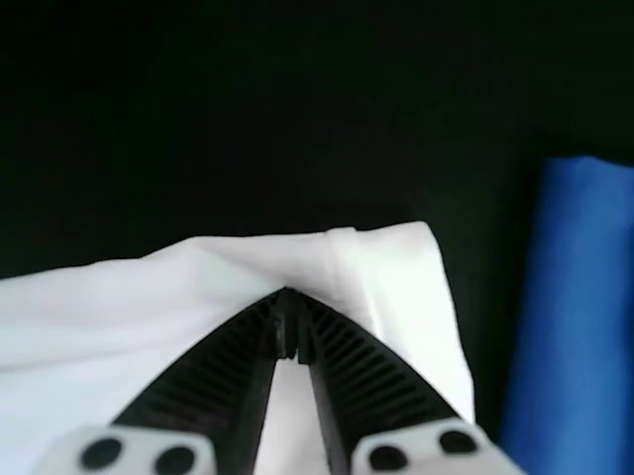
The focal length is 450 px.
The distance from the camera to the spot at (162,253) is 4.9 in.
The distance from the camera to the spot at (419,280) is 4.6 in.
The distance from the camera to the spot at (107,382) is 4.9 in.
The distance from the camera to the spot at (321,180) is 4.9 in.
The distance from the camera to the spot at (201,301) is 4.8 in.
The distance from the camera to the spot at (343,366) is 3.9 in.
